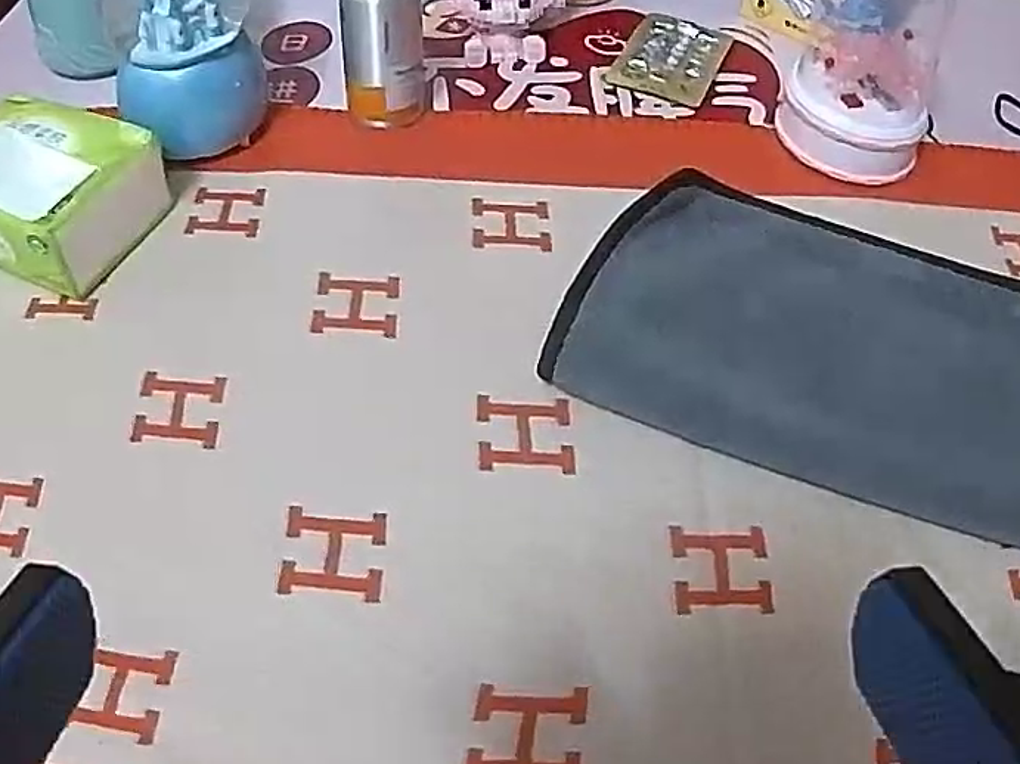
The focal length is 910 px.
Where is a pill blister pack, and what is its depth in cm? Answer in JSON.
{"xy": [663, 53], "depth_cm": 66.0}
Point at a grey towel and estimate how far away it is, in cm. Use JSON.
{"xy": [825, 353], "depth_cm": 46.3}
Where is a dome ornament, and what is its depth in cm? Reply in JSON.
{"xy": [862, 58], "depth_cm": 53.1}
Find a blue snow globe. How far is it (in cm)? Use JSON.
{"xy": [183, 58], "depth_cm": 53.5}
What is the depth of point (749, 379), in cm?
45.0
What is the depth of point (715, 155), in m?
0.585
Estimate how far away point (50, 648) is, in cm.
9.7
